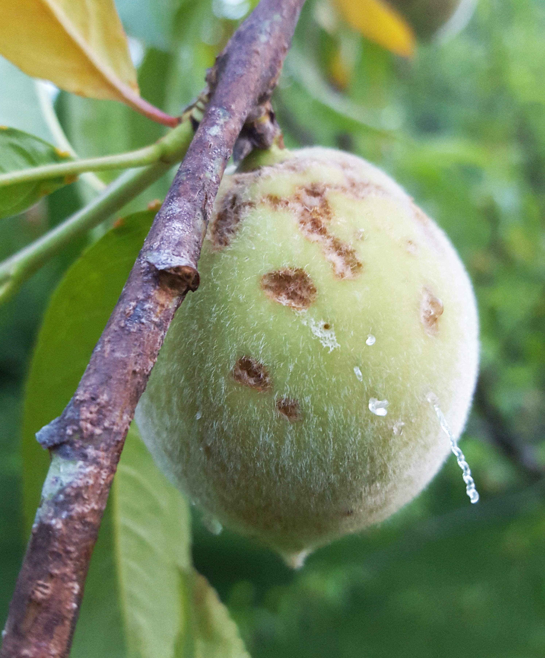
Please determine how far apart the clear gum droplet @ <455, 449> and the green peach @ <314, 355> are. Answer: 0.021 m
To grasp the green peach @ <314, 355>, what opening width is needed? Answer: 0.047 m
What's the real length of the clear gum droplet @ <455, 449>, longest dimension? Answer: 0.014 m
